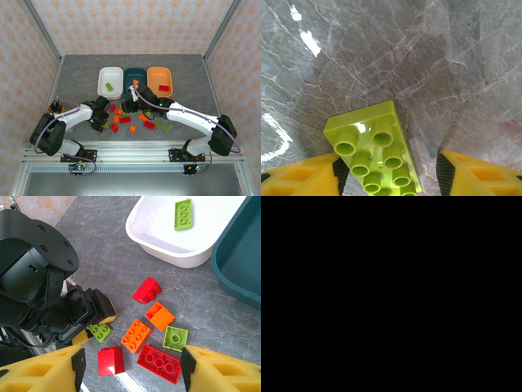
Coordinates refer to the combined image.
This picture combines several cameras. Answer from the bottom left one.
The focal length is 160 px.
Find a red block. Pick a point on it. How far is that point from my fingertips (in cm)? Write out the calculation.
Where the fingertips would meet: pixel (132, 352), depth ≈ 9.3 cm
Red block: pixel (110, 360), depth ≈ 25.4 cm
Forward = object depth - fingertip depth = 25.4 - 9.3 = 16.1 cm
Right of the fingertips ≈ -3.5 cm
Down from the fingertips ≈ 7.3 cm
Total distance = sqrt(forward^2 + right^2 + down^2) = sqrt(16.1^2 + (-3.5)^2 + 7.3^2) = 18.0 cm
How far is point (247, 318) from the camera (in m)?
0.23
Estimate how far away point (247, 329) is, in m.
0.22
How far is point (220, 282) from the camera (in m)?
0.23
